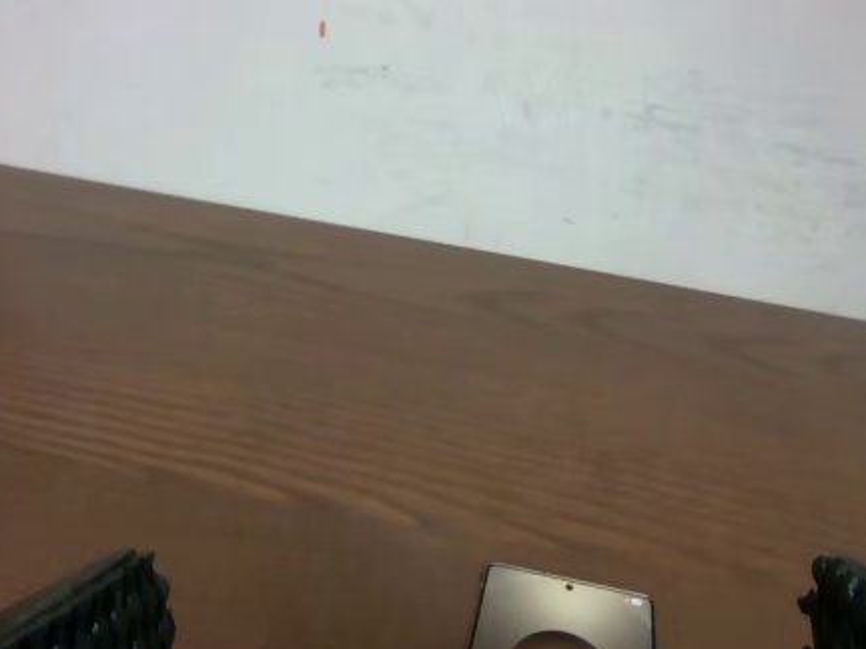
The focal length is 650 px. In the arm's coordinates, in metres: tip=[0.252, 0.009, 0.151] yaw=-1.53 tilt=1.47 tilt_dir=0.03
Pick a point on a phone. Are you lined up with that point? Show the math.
Phone: pixel (554, 639)
Going straight down, the gripper lands: below the image
Gap right in the image: about 0.050 m
Gap up in the image: about 0.109 m
Image right, in the arm's axes = (cos(yaw), sin(yaw)) = (cos(-1.53), sin(-1.53)) = (0.041, -0.999)
Image up, in the arm's axes = (-sin(yaw), cos(yaw)) = (0.999, 0.041)
Move = gap right * image right + gap up * image up = 0.050 * (0.041, -0.999) + 0.109 * (0.999, 0.041) = (0.111, -0.045) m
Goal = tip + move = (0.252, 0.009) + (0.111, -0.045) = (0.363, -0.036) m
Distance to move = sqrt(0.111^2 + (-0.045)^2) = 0.120 m
Lined up (within 0.02 m)? 0.120 >= 0.02, so no
